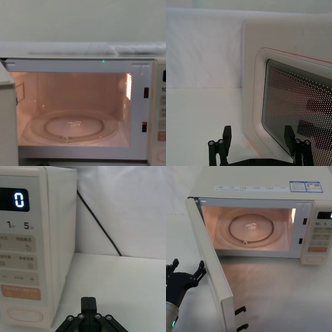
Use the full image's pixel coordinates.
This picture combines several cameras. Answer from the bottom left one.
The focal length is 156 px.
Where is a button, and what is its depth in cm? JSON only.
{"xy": [23, 314], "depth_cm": 24.5}
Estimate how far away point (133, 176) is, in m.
0.40
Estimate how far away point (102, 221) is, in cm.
47.2
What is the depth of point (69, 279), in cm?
40.0
